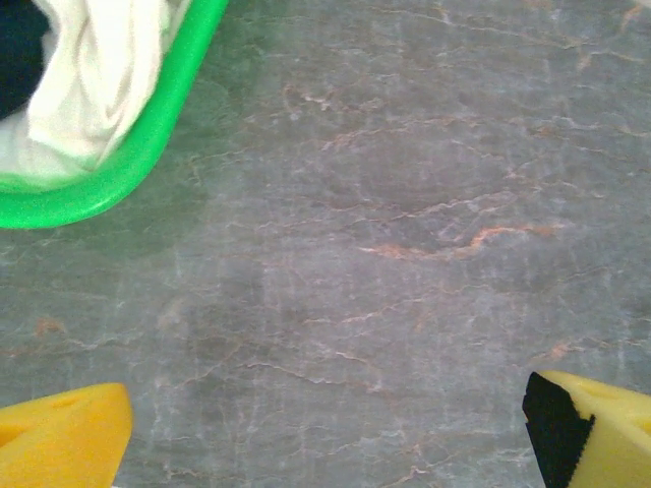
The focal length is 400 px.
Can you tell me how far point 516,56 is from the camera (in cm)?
34.7

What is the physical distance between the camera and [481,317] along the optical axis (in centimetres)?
31.4

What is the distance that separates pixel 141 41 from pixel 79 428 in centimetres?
15.8

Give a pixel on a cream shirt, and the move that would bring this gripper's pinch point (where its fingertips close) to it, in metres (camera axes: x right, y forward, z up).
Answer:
[93,71], offset (-0.099, 0.077, 0.110)

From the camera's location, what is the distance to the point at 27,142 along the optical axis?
0.613 ft

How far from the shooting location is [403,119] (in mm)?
320

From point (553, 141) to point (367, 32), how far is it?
186mm

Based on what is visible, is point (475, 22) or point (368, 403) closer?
point (368, 403)

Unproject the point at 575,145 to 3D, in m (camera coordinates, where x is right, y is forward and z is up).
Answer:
(0.224, 0.349, 0.087)

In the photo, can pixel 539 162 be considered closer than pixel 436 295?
No

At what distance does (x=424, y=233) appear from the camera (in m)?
0.313

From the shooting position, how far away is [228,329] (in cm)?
27.7

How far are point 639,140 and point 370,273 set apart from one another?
288 mm

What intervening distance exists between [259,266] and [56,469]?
0.217 metres

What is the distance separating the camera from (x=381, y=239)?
12.03 inches

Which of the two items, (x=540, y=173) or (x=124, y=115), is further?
(x=540, y=173)

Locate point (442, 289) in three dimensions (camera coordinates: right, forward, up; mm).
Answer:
(95, 310, -34)

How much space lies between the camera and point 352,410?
287 millimetres
